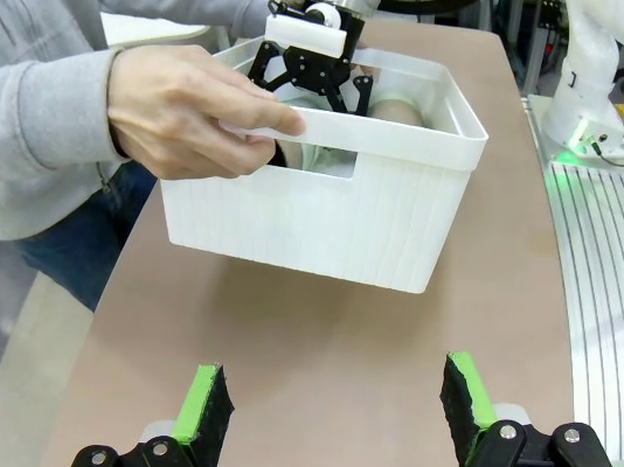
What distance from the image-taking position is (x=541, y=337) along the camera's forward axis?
1.450 ft

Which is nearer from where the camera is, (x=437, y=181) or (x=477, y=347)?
(x=437, y=181)

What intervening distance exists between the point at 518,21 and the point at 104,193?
2467 millimetres

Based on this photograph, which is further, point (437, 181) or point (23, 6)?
point (23, 6)

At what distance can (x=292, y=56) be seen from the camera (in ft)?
1.513

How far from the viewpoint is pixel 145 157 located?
0.267 metres

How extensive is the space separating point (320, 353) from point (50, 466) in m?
0.361

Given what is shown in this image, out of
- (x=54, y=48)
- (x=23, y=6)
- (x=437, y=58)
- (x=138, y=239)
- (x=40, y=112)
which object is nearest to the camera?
(x=40, y=112)

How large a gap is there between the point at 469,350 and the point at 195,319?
326mm

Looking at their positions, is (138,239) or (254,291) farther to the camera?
(138,239)

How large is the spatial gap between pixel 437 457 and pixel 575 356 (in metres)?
0.335

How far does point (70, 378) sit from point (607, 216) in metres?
0.961

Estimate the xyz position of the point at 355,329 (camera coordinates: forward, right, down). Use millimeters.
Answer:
(474, 51, 110)

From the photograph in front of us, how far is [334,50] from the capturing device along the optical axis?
37.1 cm

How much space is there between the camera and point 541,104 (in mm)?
924

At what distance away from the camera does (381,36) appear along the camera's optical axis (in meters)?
0.873

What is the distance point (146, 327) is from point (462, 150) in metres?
0.416

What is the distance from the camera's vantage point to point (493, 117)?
2.237 feet

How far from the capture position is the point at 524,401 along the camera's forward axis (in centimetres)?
40.0

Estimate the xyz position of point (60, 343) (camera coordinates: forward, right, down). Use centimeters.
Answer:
(150.1, -104.6, 45.7)

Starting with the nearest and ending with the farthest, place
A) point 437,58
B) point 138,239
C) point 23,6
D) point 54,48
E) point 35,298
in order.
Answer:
point 23,6 → point 54,48 → point 138,239 → point 437,58 → point 35,298

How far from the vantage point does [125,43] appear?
1042mm

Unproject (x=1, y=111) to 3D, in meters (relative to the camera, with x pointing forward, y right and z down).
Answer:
(0.251, -0.235, -0.096)
